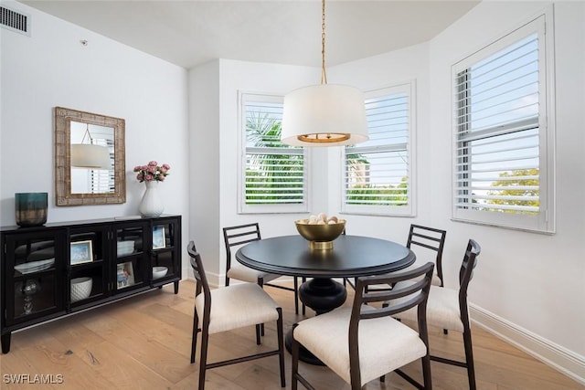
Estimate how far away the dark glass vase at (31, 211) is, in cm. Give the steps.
Edges: (31, 192), (31, 226)
Real span: about 27.2 cm
Span in pixels = 226 - 192 = 34 px
Focal length: about 280 px
Depth = focal length * real span / span in pixels = 280 * 27.2 / 34 = 224.0 cm
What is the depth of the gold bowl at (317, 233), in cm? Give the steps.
Edges: (295, 225), (345, 226)
Real span: about 34.2 cm
Span in pixels = sqrt((345 - 295)^2 + (226 - 225)^2) = 50 px
Depth = focal length * real span / span in pixels = 280 * 34.2 / 50 = 191.5 cm
